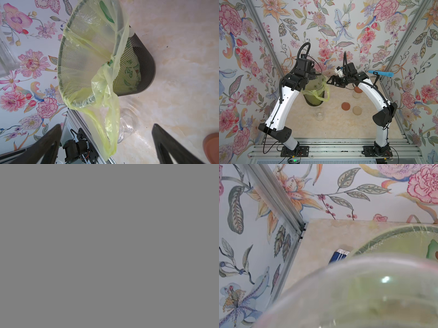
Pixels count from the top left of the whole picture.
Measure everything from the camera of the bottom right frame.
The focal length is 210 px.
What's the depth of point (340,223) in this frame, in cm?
68.9cm
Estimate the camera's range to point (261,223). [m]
0.646m
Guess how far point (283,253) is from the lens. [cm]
74.2cm
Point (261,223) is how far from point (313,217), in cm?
15.6cm
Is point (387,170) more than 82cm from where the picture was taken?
no
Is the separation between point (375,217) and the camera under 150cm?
yes
